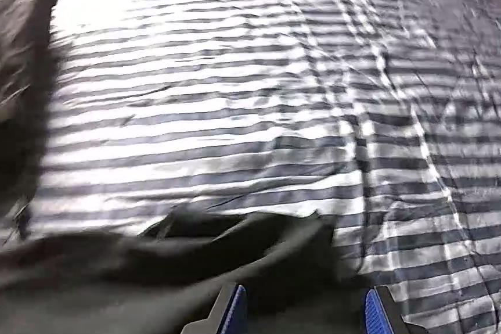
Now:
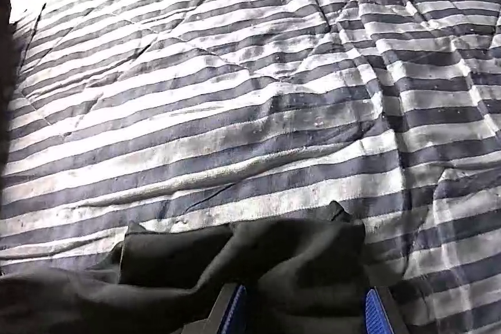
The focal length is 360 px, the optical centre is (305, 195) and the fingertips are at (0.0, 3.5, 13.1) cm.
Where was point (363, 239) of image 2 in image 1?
[331, 243]
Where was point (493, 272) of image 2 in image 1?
[426, 275]
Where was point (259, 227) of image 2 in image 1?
[264, 216]
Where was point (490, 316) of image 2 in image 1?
[422, 306]
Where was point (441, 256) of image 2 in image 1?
[387, 260]
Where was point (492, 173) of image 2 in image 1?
[431, 207]
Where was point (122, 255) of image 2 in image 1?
[167, 221]
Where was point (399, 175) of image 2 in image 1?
[361, 201]
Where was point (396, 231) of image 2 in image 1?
[355, 240]
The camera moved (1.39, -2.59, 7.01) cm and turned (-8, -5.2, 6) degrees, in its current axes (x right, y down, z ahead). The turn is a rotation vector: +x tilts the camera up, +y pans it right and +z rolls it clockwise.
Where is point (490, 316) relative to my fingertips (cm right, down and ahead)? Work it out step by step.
Same point in image 1: (422, 306)
Lens distortion: too large to triangulate
Estimated depth: about 14.5 cm
Right of the camera: about 8.7 cm
Down from the camera: about 5.6 cm
From the fingertips = (right, down, depth) - fingertips = (8.7, 5.6, 14.5) - (0.0, 3.5, 13.1) = (8.7, 2.1, 1.4) cm
Would closing now pinch that exact spot? no
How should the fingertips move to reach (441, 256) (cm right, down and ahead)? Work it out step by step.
Same point in image 1: (387, 260)
Lens distortion: small
With the camera's turn undone = (387, 260) rotated by (8, 5.2, -6) degrees = (425, 199)
Parallax in y = 199 - 256 = -57 px
Pixels from centre = 199 - 195 = 4 px
Depth = (focal length * move down - pixels from centre * move ahead) / parallax = (360 * (-2.59) - 4 * 7.01) / (-57) = (-932.4 - 28.04) / (-57) = -960.44 / (-57) = 16.8 cm
Right of the camera: about 6.8 cm
Down from the camera: about 3.0 cm
From the fingertips = (right, down, depth) - fingertips = (6.8, 3.0, 16.8) - (0.0, 3.5, 13.1) = (6.8, -0.5, 3.7) cm
Would closing now pinch that exact spot? no
